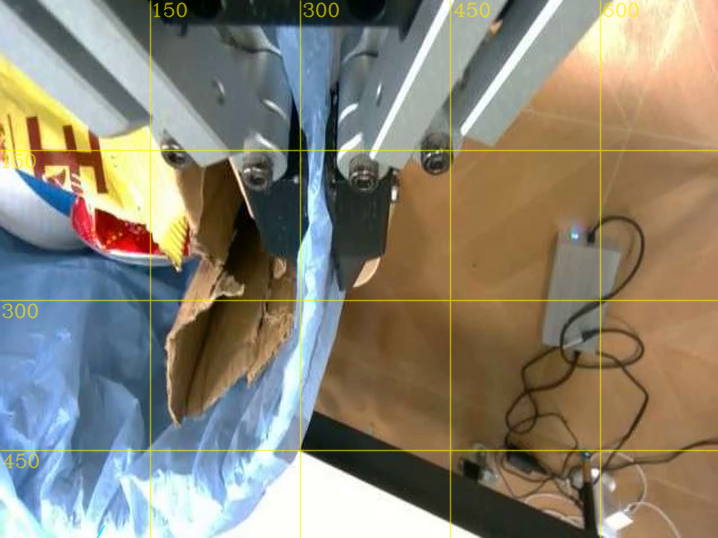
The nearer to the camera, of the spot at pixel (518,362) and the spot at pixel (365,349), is the spot at pixel (518,362).
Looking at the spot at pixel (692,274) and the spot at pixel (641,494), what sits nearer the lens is the spot at pixel (692,274).
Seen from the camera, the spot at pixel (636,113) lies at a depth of 30.5 inches.
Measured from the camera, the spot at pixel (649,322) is 37.4 inches away.
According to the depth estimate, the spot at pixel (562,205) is 35.7 inches from the camera.
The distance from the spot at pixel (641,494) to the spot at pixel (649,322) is 21.2 inches.
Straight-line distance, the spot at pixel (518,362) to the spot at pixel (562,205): 16.4 inches.
